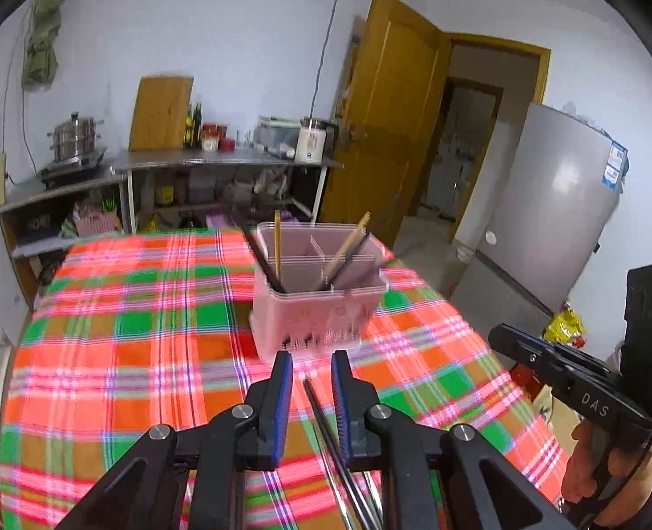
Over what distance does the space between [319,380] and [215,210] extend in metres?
1.452

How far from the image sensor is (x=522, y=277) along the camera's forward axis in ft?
3.088

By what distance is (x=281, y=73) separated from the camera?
140.0 centimetres

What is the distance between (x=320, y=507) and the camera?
179mm

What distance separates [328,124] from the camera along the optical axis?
1322 mm

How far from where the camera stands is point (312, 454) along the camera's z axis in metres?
0.227

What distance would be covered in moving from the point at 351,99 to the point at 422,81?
634mm

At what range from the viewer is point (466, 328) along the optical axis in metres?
0.452

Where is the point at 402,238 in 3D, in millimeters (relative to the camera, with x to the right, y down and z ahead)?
(791, -274, 2733)

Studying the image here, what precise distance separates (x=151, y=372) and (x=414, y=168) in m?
2.120

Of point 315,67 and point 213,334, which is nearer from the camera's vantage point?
point 213,334

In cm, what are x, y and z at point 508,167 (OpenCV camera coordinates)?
(190.5, -106.2, 227.2)

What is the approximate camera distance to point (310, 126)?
1.295 m

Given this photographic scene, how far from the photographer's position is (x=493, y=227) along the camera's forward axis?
104.5 centimetres

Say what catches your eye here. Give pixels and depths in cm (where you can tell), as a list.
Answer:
- wooden door (384, 124): 159.2 cm
- pink plastic utensil holder (317, 306): 29.0 cm
- grey fridge (553, 217)
- plaid tablecloth (139, 333): 28.8 cm
- steel counter (224, 159): 115.7 cm

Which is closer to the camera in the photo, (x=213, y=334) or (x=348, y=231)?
(x=213, y=334)

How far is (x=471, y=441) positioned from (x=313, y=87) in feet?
6.408

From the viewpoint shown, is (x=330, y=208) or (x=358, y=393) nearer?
(x=358, y=393)
